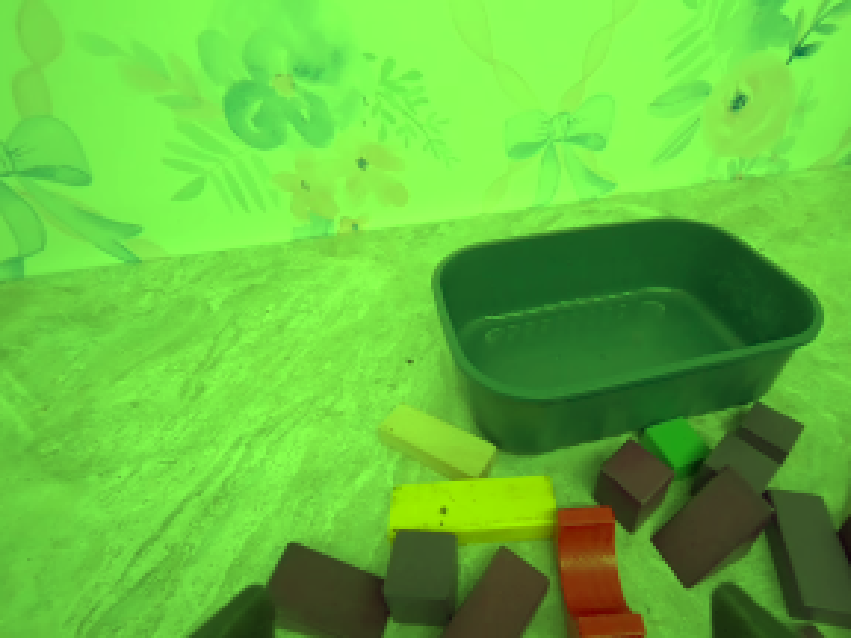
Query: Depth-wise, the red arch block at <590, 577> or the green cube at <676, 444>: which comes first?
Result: red arch block
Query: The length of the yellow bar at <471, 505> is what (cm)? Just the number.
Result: 9.0
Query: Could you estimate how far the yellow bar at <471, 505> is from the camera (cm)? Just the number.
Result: 24.6
